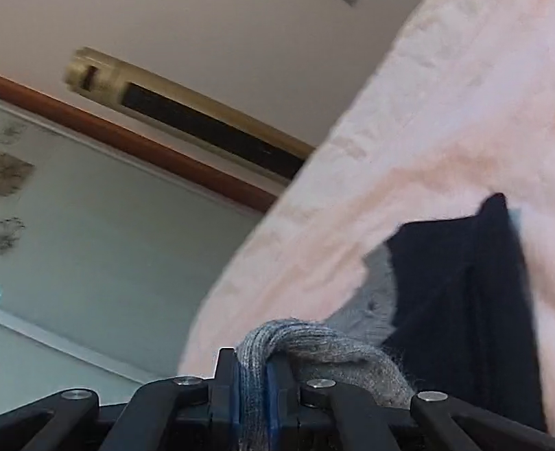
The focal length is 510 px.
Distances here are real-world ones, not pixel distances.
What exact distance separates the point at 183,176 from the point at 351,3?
0.782 metres

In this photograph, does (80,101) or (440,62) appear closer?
(440,62)

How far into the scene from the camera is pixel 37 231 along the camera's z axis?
1275 millimetres

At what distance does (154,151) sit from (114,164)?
0.138 meters

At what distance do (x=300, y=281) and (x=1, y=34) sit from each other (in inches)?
57.12

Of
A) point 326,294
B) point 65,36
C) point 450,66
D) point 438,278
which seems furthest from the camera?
point 65,36

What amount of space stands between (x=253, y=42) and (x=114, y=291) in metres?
0.767

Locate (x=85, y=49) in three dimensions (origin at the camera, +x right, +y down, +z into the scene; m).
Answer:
(-0.508, -0.476, 1.242)

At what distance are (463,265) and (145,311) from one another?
1.146 m

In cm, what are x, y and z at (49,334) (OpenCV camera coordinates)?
(-52.7, 25.1, 108.3)

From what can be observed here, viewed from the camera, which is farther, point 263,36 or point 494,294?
point 263,36

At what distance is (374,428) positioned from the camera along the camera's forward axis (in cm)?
7.8

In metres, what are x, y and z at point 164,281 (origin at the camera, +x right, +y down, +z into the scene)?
(-0.308, 0.152, 1.375)

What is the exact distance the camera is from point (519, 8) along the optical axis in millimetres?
292

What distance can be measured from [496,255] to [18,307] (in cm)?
115.9

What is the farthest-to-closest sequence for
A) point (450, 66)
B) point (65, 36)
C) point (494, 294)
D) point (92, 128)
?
1. point (92, 128)
2. point (65, 36)
3. point (450, 66)
4. point (494, 294)

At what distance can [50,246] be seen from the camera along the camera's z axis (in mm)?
1266

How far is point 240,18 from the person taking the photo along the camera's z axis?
4.266 ft

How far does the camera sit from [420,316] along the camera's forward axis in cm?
25.3

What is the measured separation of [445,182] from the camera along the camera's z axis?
1.025ft

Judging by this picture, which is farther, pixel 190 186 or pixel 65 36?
pixel 190 186

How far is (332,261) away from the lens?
43.8 centimetres

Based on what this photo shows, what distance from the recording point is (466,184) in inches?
11.42
